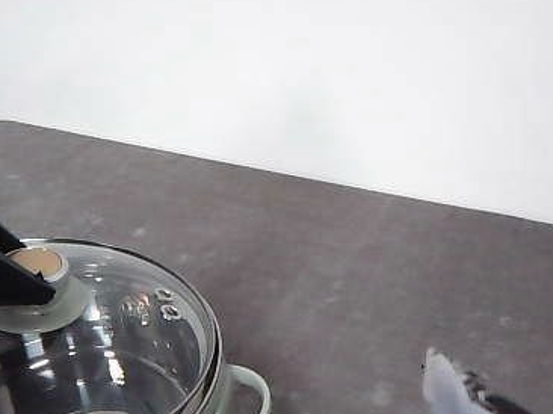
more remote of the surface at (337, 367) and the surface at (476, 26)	the surface at (476, 26)
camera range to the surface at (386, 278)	29 inches
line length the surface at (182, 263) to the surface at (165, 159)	10 inches
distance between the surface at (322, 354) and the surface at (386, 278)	5 inches
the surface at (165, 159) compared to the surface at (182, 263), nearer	the surface at (182, 263)
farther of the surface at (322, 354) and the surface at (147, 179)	the surface at (147, 179)
